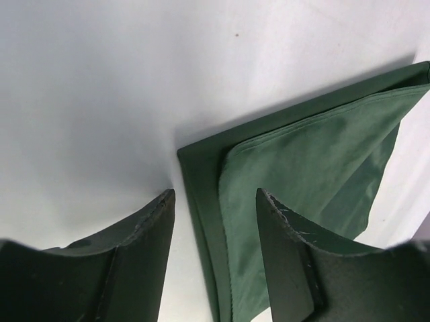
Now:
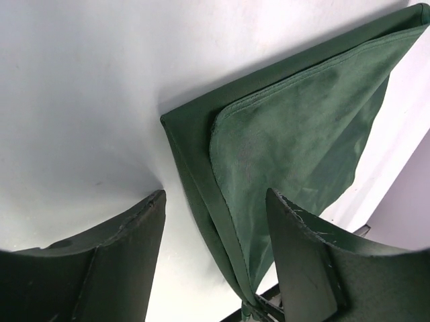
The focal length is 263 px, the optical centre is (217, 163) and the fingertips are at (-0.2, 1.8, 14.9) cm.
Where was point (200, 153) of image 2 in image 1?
[209, 185]
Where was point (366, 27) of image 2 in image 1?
[372, 81]
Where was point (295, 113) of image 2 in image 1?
[304, 154]
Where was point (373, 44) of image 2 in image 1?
[379, 97]
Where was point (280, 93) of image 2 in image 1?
[288, 135]
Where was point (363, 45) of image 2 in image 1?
[369, 97]
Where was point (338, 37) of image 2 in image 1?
[345, 89]
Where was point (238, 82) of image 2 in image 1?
[250, 124]
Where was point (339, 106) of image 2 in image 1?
[347, 152]
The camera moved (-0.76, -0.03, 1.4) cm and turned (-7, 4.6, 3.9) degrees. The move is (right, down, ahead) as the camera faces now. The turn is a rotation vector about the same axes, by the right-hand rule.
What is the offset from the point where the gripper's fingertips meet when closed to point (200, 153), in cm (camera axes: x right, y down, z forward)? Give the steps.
Match in image 1: (209, 185)
Lens distortion: small
Corrected for the turn = (209, 185) rotated by (7, -4.6, -3.9) degrees = (188, 154)
Disparity in x = 188 - 200 = -12 px
Pixels from centre = 188 - 217 = -29 px
Depth = (focal length × move right - pixels from centre × move ahead) / disparity = (263 × (-0.76) - (-29) × 1.4) / (-12) = (-199.88 - (-40.6)) / (-12) = -159.28 / (-12) = 13.3 cm
Right of the camera = (x - centre x) × depth / focal length = (200 - 217) × 13.3 / 263 = -0.9 cm
Down from the camera = (y - centre y) × depth / focal length = (153 - 163) × 13.3 / 263 = -0.5 cm
Offset = (right, down, depth) - fingertips = (-0.9, -0.5, 13.3) - (-0.2, 1.8, 14.9) = (-0.7, -2.3, -1.6) cm
Would closing now pinch that exact spot? no
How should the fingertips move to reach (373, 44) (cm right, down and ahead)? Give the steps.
Match in image 1: (379, 97)
Lens distortion: small
Corrected for the turn = (379, 97) rotated by (7, -4.6, -3.9) degrees = (351, 55)
Disparity in x = 351 - 373 = -22 px
Pixels from centre = 351 - 217 = 134 px
Depth = (focal length × move right - pixels from centre × move ahead) / disparity = (263 × (-0.76) - 134 × 1.4) / (-22) = (-199.88 - 187.6) / (-22) = -387.48 / (-22) = 17.6 cm
Right of the camera ≈ 10.6 cm
Down from the camera ≈ -8.0 cm
Offset = (right, down, depth) - fingertips = (10.6, -8.0, 17.6) - (-0.2, 1.8, 14.9) = (10.8, -9.8, 2.7) cm
Would closing now pinch that exact spot? no
